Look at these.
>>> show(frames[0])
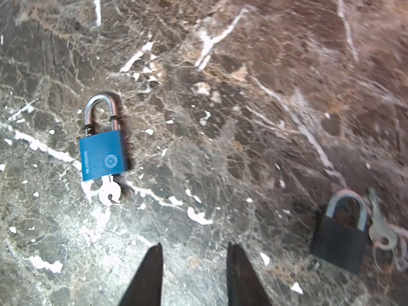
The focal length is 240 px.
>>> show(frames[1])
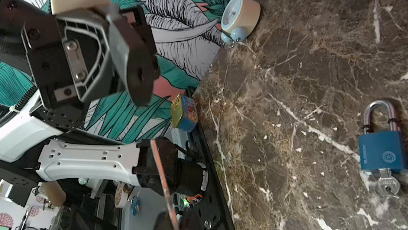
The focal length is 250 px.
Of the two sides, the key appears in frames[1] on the right.
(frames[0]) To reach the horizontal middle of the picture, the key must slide left.
